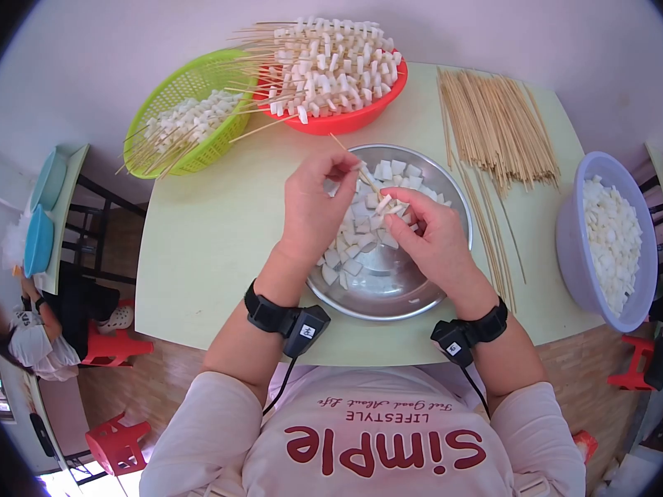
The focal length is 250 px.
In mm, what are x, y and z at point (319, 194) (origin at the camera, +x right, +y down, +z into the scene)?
(-12, -54, 251)

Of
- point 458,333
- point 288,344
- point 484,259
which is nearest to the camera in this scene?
point 458,333

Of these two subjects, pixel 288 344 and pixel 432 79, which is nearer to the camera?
pixel 288 344

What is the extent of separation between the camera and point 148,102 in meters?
0.368

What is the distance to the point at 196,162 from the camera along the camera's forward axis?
37.0 centimetres

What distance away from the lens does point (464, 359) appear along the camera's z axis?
0.263 m

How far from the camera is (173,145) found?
35.2 cm

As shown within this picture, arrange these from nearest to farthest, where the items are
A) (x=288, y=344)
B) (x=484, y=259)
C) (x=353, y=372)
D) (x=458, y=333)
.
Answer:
(x=458, y=333), (x=288, y=344), (x=484, y=259), (x=353, y=372)

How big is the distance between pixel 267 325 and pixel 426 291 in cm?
20.9

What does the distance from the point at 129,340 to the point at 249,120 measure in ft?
3.996

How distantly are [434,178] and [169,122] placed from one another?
0.460 metres

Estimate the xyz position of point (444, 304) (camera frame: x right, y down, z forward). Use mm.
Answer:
(150, 76, 311)

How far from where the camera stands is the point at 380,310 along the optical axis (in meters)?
0.312

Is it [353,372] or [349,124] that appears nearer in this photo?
[349,124]

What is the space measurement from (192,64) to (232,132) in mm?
209

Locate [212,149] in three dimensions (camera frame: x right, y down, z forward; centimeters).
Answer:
(-20.0, -16.2, 36.7)

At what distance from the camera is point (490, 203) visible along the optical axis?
1.127 ft

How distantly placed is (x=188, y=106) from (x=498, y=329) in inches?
24.79

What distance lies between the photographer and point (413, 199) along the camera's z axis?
25.7cm

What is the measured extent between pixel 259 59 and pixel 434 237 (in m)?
0.427

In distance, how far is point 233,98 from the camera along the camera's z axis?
386 mm

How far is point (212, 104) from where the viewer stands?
14.48 inches

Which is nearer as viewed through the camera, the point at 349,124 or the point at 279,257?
the point at 279,257
